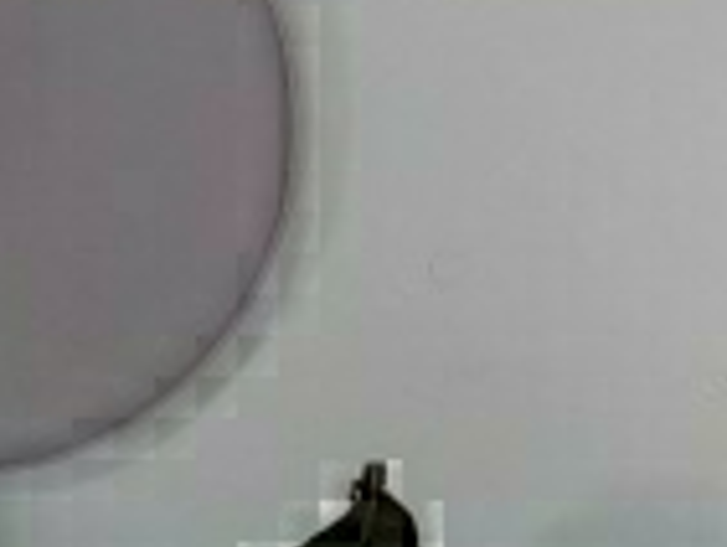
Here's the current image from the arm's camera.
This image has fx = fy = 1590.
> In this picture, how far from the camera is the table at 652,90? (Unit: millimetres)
~513 millimetres
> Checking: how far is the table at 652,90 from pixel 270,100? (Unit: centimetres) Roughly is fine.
~12 centimetres
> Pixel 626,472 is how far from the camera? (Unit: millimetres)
~505 millimetres
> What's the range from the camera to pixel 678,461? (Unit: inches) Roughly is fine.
~20 inches
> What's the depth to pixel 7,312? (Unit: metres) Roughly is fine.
~0.49 metres
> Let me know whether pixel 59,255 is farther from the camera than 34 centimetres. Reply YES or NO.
YES
